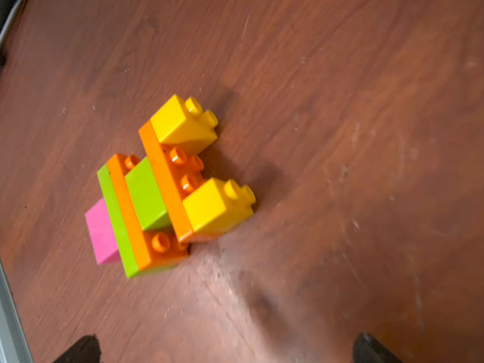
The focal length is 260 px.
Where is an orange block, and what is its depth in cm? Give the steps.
Position in the image: (177, 167)
Edges: (159, 188), (200, 173)
Size in the image = sqrt((200 - 159)^2 + (188 - 173)^2) = 44 px
Real size ≈ 2.4 cm
Distance = focal length * real size / size in the image = 260 * 2.4 / 44 = 14.2 cm
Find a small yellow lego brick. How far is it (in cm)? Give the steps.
Position in the image: (182, 123)
Edges: (167, 145), (202, 109)
Size in the image = sqrt((202 - 167)^2 + (145 - 109)^2) = 50 px
Real size ≈ 2.6 cm
Distance = focal length * real size / size in the image = 260 * 2.6 / 50 = 13.5 cm
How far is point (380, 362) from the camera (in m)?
0.076
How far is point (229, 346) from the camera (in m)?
0.132
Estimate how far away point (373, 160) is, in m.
0.108
